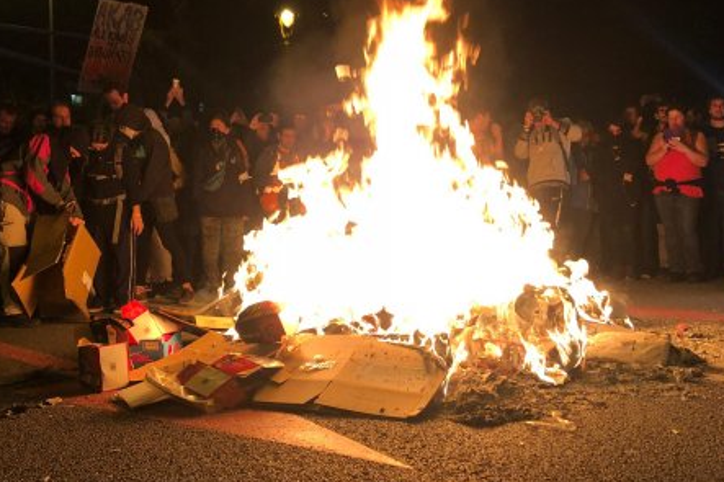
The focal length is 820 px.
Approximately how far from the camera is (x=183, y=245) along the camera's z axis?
33.7 feet

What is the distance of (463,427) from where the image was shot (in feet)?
15.1

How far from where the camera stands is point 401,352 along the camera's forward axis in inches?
220

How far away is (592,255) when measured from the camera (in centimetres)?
1101

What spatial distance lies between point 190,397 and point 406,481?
1800 millimetres

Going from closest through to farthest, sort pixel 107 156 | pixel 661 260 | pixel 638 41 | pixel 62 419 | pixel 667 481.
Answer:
pixel 667 481
pixel 62 419
pixel 107 156
pixel 661 260
pixel 638 41

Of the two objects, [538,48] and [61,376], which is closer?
[61,376]

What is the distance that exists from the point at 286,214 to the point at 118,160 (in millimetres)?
1923

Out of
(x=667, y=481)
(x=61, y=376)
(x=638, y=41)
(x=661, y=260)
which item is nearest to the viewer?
(x=667, y=481)

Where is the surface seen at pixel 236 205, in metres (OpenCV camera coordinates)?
(-1.49, -0.43, 9.80)

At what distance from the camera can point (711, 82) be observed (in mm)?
11998

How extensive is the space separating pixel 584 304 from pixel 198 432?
3.36 metres

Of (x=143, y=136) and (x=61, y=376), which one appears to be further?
(x=143, y=136)

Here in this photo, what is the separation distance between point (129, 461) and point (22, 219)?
4.91 metres

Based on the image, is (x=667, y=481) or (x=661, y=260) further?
(x=661, y=260)

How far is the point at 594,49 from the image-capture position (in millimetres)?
13378

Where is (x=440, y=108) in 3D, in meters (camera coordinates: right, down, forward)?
(0.76, -1.29, 7.91)

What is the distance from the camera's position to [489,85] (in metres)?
14.1

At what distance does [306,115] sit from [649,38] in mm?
5886

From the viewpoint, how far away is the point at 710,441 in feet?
13.7

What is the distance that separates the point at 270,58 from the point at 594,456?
1695 centimetres

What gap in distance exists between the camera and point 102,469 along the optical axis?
4131 millimetres

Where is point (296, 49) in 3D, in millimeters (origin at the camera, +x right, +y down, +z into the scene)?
(-1417, -4150, 17703)
